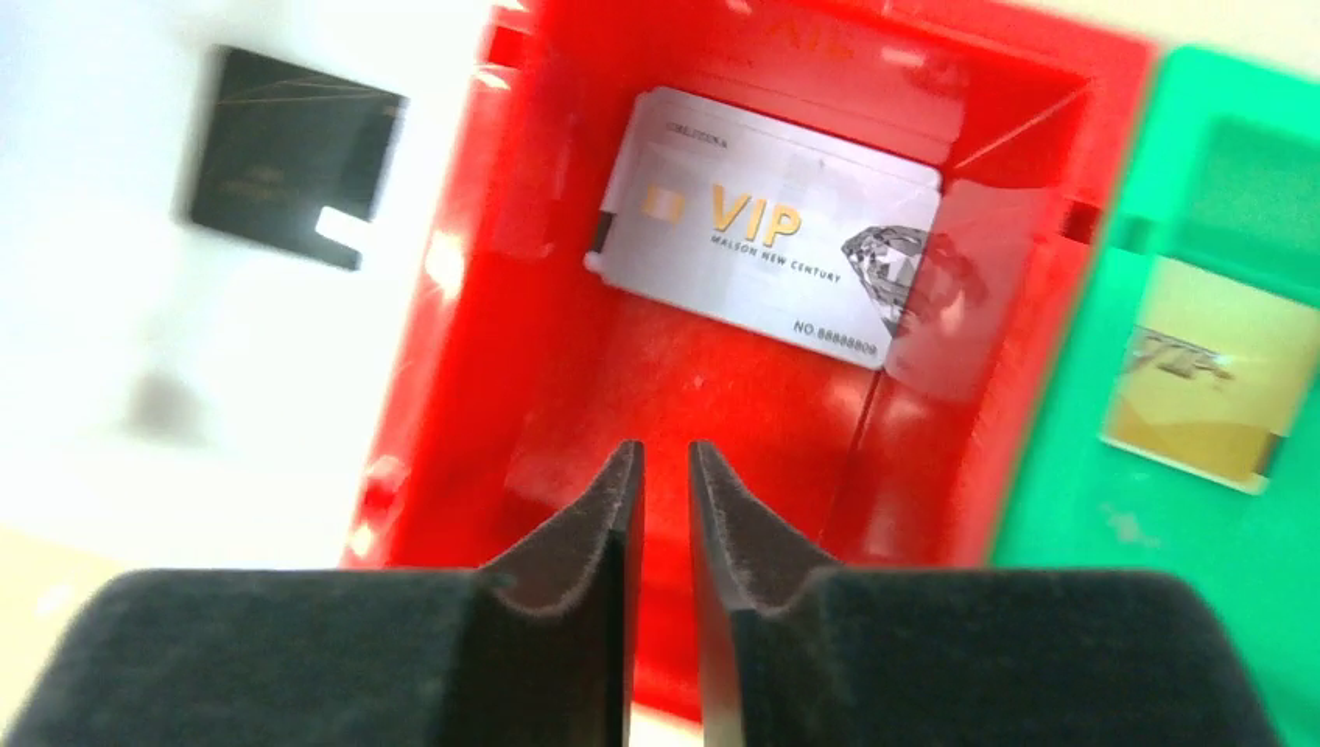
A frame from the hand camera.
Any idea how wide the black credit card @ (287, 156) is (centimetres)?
approximately 5.8 centimetres
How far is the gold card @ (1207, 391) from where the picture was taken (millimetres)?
approximately 193 millimetres
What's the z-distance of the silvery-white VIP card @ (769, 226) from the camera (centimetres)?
approximately 19.3 centimetres
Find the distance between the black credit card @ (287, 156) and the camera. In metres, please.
approximately 0.200 metres
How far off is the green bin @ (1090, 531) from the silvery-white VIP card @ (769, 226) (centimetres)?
approximately 13.1 centimetres
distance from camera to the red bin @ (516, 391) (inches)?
approximately 7.1 inches
